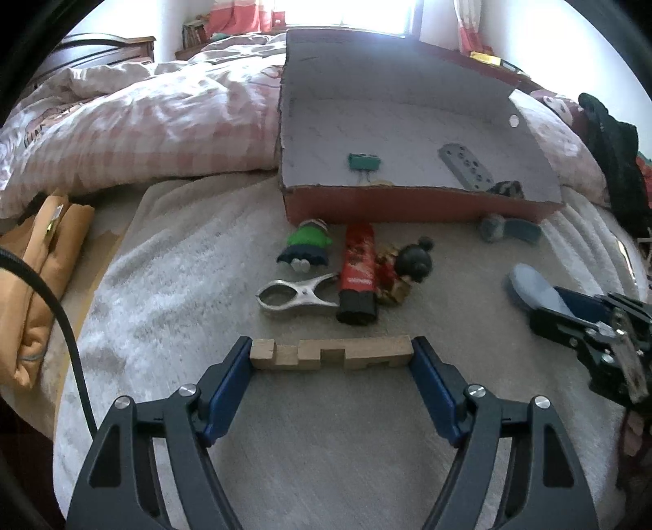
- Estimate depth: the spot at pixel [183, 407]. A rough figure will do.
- Approximately 6 centimetres.
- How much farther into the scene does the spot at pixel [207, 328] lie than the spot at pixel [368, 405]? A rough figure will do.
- Approximately 2 centimetres.
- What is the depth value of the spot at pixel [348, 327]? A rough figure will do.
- Approximately 13 centimetres.
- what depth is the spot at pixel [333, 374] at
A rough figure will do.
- Approximately 12 centimetres.
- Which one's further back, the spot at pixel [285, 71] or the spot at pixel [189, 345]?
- The spot at pixel [285, 71].
